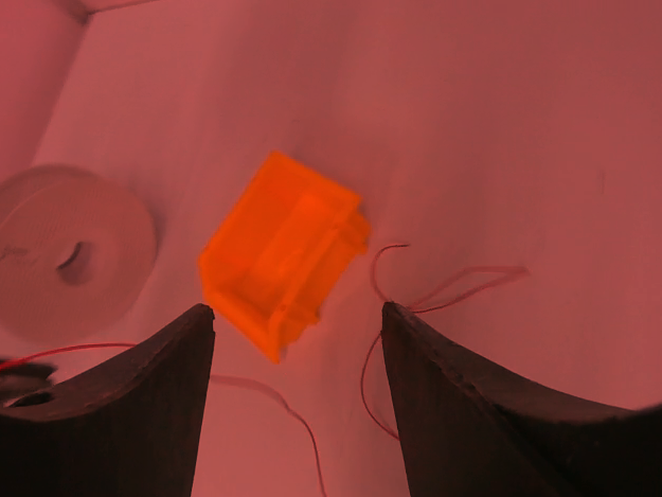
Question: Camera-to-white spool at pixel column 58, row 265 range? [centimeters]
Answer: 51.2 cm

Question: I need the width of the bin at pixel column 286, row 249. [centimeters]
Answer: 12.9 cm

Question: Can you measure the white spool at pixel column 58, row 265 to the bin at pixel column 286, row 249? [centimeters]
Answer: 25.8 cm

